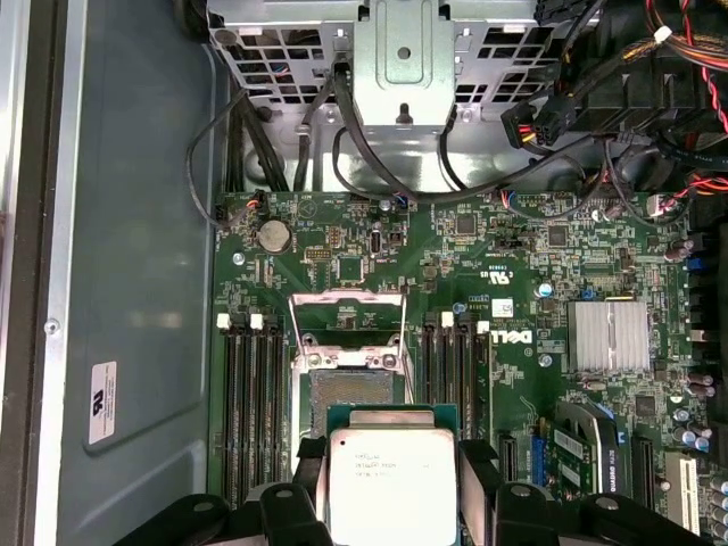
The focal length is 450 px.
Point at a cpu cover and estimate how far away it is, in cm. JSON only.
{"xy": [347, 299], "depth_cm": 28.6}
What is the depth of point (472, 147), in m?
0.306
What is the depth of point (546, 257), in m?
0.285
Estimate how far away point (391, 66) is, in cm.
21.3
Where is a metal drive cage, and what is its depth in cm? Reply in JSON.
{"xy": [404, 69], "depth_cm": 21.3}
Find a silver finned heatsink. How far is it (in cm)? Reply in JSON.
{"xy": [611, 337], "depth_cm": 27.2}
